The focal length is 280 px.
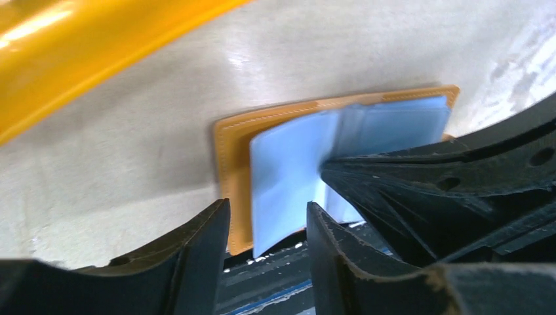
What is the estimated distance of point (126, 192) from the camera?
0.141 metres

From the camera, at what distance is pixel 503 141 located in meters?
0.114

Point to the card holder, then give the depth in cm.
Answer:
(229, 165), 15.5 cm

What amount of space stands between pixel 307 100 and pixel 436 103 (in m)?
0.091

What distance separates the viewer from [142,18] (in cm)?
6.9

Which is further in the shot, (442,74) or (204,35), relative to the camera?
(442,74)

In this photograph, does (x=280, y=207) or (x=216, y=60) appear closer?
(x=216, y=60)

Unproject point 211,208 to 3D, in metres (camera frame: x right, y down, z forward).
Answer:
(-0.032, 0.022, 0.126)

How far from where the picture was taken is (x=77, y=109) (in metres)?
0.112

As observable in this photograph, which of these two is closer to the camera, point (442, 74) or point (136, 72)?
point (136, 72)

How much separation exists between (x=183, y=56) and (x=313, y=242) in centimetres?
9.4

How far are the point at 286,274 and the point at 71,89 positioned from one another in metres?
0.214

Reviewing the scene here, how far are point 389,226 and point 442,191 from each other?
0.051 meters

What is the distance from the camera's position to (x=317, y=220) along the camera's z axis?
0.112 m

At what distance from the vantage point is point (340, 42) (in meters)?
0.141

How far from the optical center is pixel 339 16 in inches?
5.25

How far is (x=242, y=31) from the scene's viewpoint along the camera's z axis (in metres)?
0.120

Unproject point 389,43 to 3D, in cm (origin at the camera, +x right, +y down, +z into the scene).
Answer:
(5.9, -6.4, 15.4)
